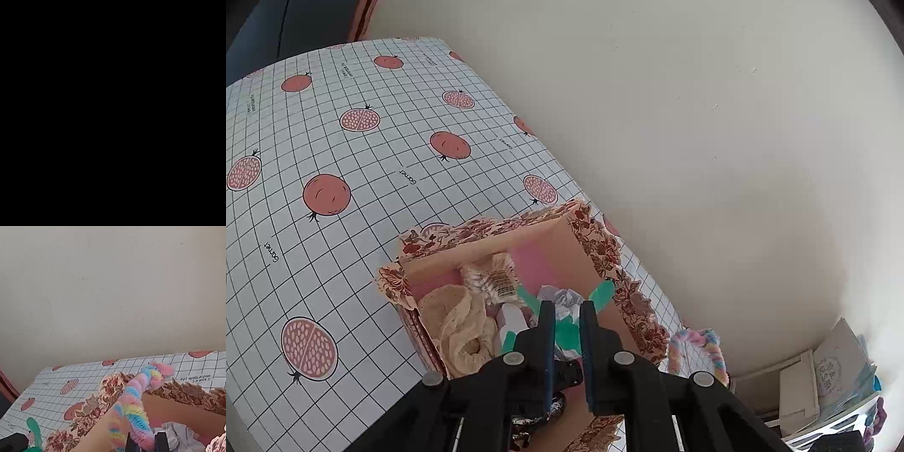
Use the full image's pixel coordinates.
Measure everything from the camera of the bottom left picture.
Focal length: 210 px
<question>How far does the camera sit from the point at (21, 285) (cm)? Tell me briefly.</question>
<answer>Roughly 79 centimeters from the viewpoint.</answer>
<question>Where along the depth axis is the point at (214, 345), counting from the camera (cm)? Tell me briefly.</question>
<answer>Looks like 51 centimeters.</answer>
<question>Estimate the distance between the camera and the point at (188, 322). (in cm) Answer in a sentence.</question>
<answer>The camera is 52 centimeters from the point at (188, 322).</answer>
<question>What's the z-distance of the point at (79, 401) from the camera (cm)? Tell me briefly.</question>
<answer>54 centimeters from the camera.</answer>
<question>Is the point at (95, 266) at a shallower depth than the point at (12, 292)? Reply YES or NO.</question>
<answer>YES.</answer>
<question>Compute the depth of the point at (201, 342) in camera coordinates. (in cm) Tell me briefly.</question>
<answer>53 centimeters from the camera.</answer>
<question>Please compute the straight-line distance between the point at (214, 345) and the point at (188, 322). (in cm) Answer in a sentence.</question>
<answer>My estimate is 9 centimeters.</answer>
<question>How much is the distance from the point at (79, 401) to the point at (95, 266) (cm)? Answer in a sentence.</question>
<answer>It's about 37 centimeters.</answer>
